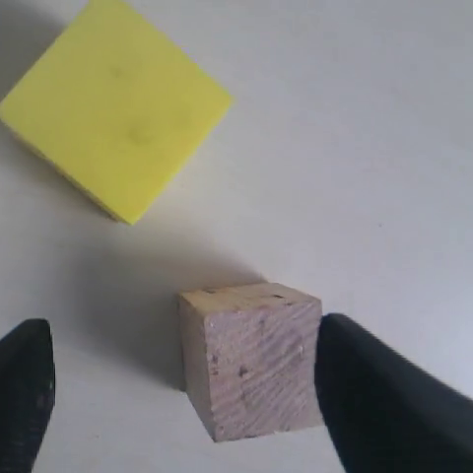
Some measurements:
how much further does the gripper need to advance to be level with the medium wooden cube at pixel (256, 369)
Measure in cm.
5.4 centimeters.
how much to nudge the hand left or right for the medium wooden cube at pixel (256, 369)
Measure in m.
Right by 0.029 meters.
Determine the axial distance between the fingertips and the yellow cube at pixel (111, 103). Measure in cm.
7.1 centimeters.
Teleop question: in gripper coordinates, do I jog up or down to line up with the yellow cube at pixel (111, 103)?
Up.
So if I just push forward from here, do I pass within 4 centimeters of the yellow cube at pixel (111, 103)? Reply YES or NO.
NO.
